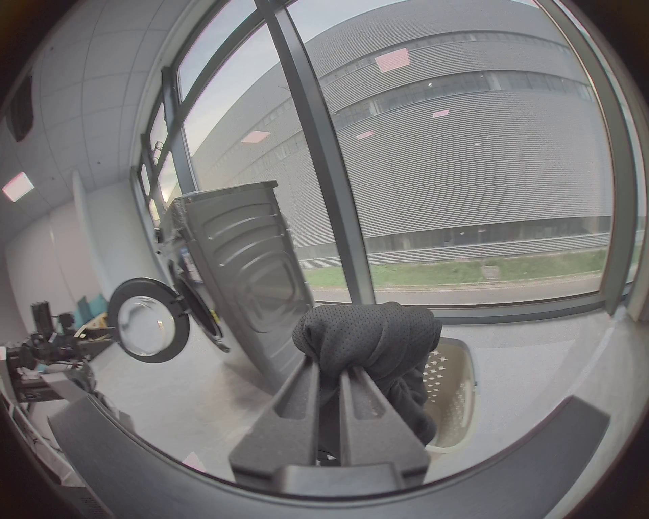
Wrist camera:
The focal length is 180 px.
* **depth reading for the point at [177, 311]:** 697mm
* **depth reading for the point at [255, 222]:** 579mm
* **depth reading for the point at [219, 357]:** 872mm
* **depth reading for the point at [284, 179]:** 931mm
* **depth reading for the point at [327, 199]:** 719mm
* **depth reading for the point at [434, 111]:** 476mm
